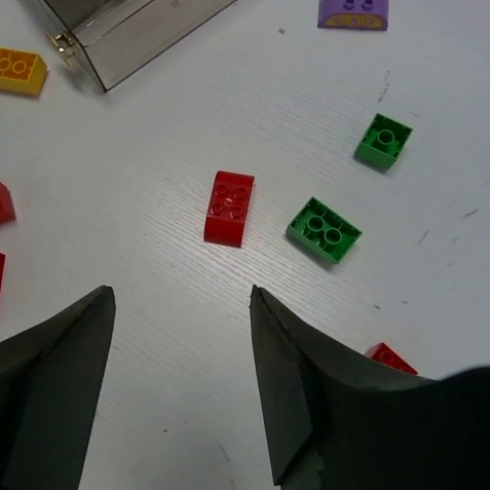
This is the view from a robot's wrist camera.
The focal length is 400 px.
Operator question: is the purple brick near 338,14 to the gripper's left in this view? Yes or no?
No.

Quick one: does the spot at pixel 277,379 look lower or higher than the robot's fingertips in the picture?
Lower.

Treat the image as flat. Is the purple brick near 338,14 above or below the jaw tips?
Above.

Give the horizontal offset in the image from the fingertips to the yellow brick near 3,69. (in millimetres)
Left: 178 millimetres.

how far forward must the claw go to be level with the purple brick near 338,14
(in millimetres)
314 millimetres.

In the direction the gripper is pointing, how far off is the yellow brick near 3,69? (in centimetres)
28.5 centimetres.

